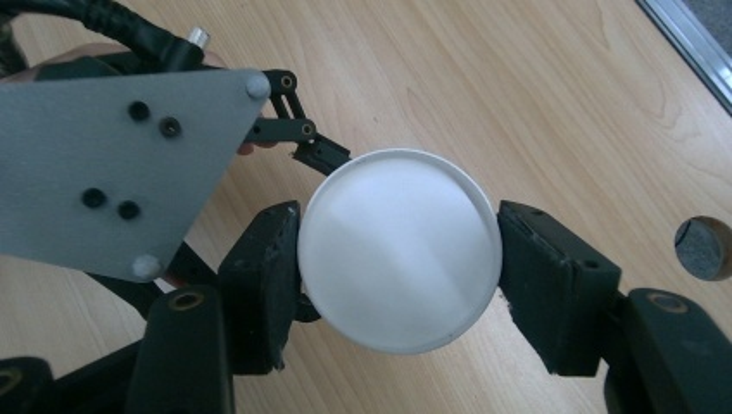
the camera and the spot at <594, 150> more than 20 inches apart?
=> No.
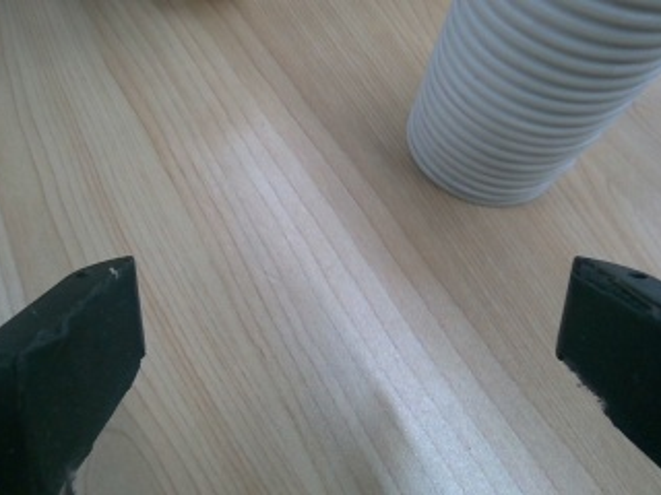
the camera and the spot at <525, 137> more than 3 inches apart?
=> Yes.
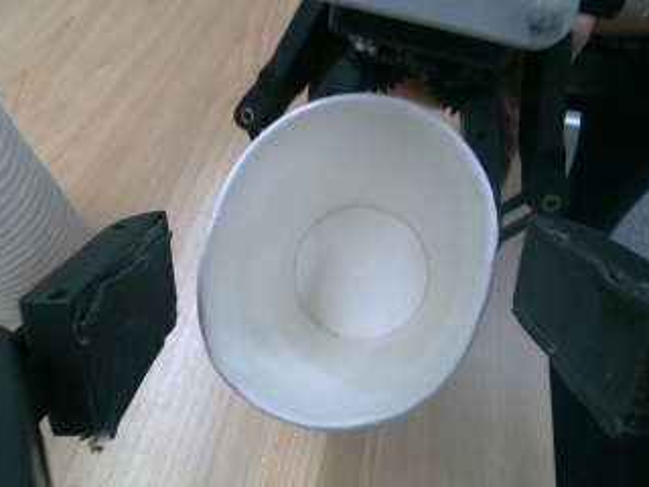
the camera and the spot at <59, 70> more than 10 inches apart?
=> Yes.
